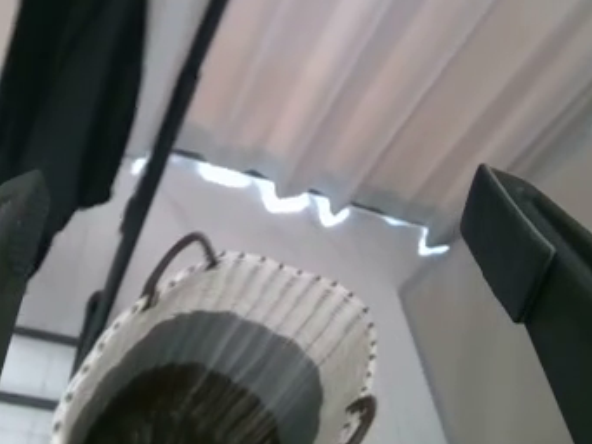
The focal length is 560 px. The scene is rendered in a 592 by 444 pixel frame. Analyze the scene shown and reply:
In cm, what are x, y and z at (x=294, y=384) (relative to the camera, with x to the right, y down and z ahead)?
(-0.7, 29.8, 106.0)

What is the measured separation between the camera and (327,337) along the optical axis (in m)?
1.028

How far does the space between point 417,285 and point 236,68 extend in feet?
2.820

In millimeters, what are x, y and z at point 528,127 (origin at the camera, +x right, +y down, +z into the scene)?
(640, -267, 1661)

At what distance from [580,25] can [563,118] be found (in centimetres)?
28.5

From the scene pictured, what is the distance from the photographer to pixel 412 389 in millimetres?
1610

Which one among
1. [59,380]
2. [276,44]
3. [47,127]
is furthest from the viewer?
[276,44]

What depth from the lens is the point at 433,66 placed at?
4.900 feet

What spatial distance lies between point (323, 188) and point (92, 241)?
0.774 metres

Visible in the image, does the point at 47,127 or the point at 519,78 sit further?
the point at 519,78

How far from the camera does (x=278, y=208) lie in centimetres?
177.0

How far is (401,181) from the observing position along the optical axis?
182.1 centimetres

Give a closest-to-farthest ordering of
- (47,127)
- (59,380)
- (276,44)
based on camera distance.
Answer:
(47,127)
(59,380)
(276,44)

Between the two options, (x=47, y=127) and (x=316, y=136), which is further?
(x=316, y=136)

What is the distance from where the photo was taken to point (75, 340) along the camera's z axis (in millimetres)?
1169

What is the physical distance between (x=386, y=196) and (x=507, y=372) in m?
0.640

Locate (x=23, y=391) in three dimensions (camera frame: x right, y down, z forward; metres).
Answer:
(-0.545, 0.340, 1.071)

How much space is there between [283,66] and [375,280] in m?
0.718

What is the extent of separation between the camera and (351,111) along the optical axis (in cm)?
159.8

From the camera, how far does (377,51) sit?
144.6 centimetres

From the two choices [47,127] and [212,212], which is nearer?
[47,127]

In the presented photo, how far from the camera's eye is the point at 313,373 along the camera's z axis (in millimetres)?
1036

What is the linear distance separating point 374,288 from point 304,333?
0.750 m
